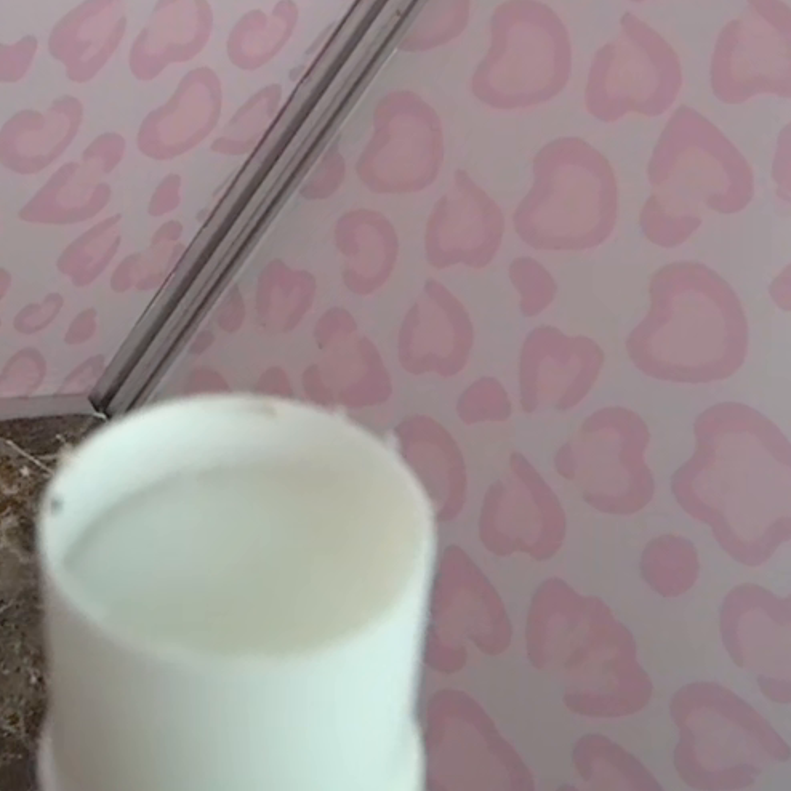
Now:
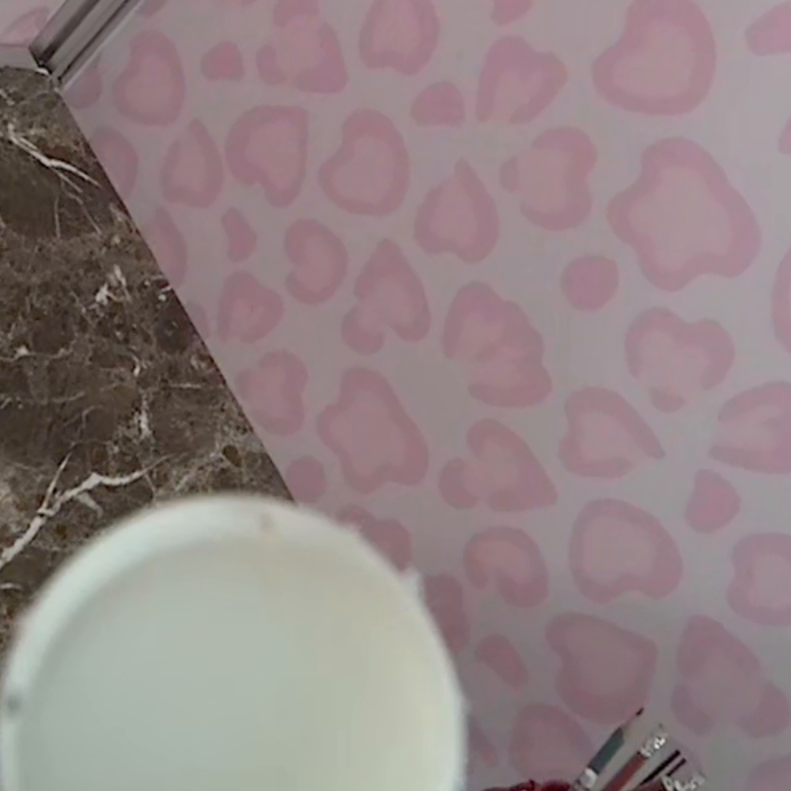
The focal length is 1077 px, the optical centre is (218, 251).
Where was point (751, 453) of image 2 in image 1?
out of view
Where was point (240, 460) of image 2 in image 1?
out of view
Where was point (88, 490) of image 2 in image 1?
out of view
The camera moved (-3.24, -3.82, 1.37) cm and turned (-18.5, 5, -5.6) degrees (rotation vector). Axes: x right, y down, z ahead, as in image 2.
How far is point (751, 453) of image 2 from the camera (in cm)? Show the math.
In image 1: out of view, so can't triangulate
Depth by eye ≈ 66.7 cm
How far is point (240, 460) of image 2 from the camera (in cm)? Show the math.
In image 1: out of view, so can't triangulate
Depth by eye ≈ 74.6 cm
